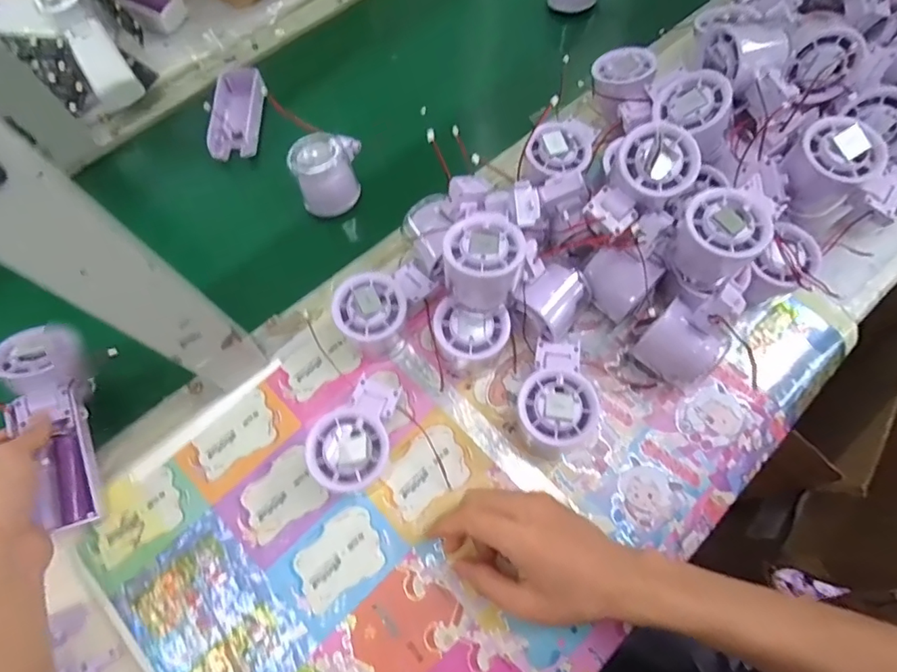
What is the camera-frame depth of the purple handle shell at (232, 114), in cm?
56.1
